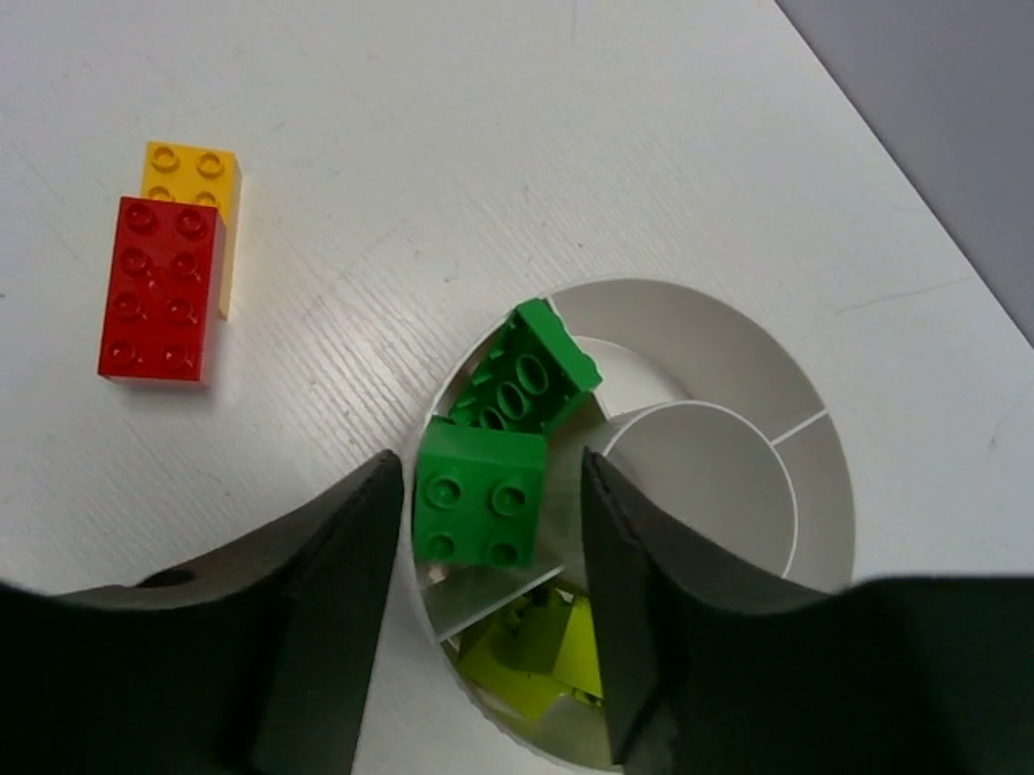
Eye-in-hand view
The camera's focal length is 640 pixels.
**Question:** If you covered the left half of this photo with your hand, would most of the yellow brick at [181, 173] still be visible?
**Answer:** no

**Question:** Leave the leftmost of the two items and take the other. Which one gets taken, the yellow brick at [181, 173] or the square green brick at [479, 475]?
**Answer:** the square green brick

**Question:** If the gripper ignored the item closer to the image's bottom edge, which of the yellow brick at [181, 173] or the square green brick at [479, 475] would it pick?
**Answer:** the yellow brick

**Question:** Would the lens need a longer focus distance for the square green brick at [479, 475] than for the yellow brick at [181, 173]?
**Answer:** no

